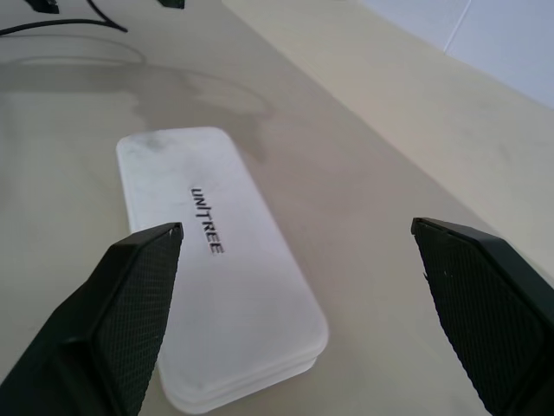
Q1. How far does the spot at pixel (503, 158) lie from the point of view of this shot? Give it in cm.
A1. The camera is 43.0 centimeters from the spot at pixel (503, 158).

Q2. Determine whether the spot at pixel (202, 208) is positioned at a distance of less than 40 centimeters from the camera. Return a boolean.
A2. true

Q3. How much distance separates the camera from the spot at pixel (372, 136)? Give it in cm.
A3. Maybe 39.4 centimeters.

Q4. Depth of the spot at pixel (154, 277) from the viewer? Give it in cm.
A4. 7.9 centimeters from the camera.

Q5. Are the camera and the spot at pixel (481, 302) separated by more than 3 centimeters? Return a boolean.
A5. true

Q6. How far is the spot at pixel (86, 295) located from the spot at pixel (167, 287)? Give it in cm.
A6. 2.8 centimeters

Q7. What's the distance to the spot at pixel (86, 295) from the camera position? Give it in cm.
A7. Close to 6.2 centimeters.

